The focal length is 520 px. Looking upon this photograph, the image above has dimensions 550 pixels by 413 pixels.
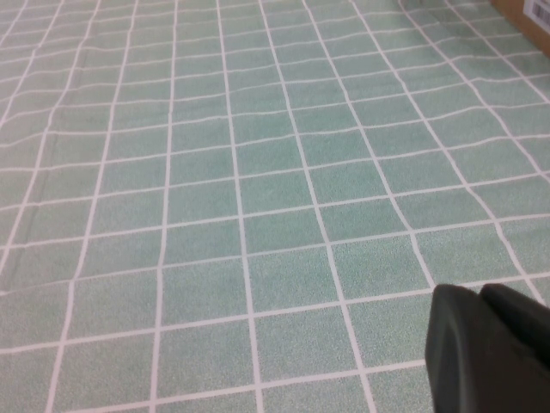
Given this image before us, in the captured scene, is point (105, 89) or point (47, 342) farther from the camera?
point (105, 89)

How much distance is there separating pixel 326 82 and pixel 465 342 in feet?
1.08

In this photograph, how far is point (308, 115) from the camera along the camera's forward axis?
1.173 feet

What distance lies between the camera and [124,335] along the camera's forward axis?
235 millimetres

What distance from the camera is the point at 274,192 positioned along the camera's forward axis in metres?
0.30

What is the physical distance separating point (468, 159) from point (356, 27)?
202 mm

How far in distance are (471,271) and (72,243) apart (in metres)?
0.20

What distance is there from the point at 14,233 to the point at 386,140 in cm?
22.6

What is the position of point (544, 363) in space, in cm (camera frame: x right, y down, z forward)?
(4.1, 2.2, 7.8)

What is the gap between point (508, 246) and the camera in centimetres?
25.3

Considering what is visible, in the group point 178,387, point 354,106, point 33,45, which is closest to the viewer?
point 178,387

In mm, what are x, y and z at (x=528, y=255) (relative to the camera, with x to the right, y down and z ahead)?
(121, 20, 248)

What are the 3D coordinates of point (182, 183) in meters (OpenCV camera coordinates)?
(-0.054, -0.018, 0.314)

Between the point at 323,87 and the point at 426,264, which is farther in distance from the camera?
the point at 323,87

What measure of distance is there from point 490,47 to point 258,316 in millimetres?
294

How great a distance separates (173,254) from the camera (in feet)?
0.89

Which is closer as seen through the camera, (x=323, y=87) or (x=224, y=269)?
(x=224, y=269)

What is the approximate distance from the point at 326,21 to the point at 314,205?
0.25 meters

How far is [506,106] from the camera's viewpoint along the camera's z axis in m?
0.34

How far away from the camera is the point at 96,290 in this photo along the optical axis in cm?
25.7

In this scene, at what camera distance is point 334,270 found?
252 millimetres

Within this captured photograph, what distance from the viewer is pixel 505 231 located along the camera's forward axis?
26.0 cm

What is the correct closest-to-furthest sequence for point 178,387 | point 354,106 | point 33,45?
1. point 178,387
2. point 354,106
3. point 33,45
